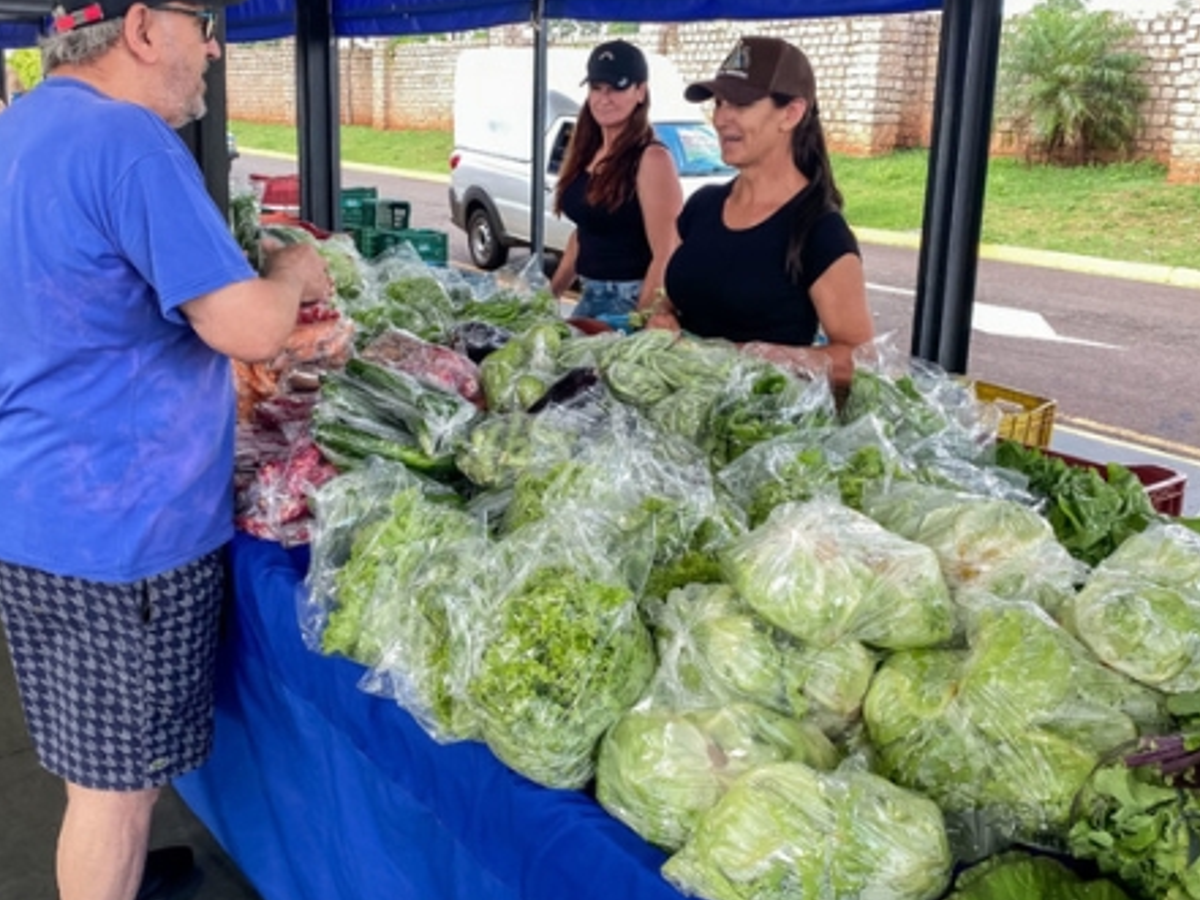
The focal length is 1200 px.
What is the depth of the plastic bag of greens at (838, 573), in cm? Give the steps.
Edges: (745, 534), (950, 638)
Real size: about 29.4 cm
Size in pixels = sqrt((950 - 745)^2 + (638 - 534)^2) = 230 px
Distance = focal length * real size / size in pixels = 1200 * 29.4 / 230 = 153.4 cm
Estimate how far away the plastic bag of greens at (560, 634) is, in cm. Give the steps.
Edges: (560, 511), (560, 789)
Real size: about 36.7 cm
Size in pixels = 789 - 511 = 278 px
Distance = focal length * real size / size in pixels = 1200 * 36.7 / 278 = 158.4 cm
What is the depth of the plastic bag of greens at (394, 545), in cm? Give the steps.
Edges: (435, 483), (312, 647)
Real size: about 33.6 cm
Size in pixels = sqrt((435 - 312)^2 + (647 - 483)^2) = 205 px
Distance = focal length * real size / size in pixels = 1200 * 33.6 / 205 = 196.7 cm
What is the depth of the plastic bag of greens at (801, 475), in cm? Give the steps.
Edges: (727, 492), (900, 455)
Real size: about 29.8 cm
Size in pixels = sqrt((900 - 727)^2 + (492 - 455)^2) = 177 px
Distance = focal length * real size / size in pixels = 1200 * 29.8 / 177 = 202.0 cm
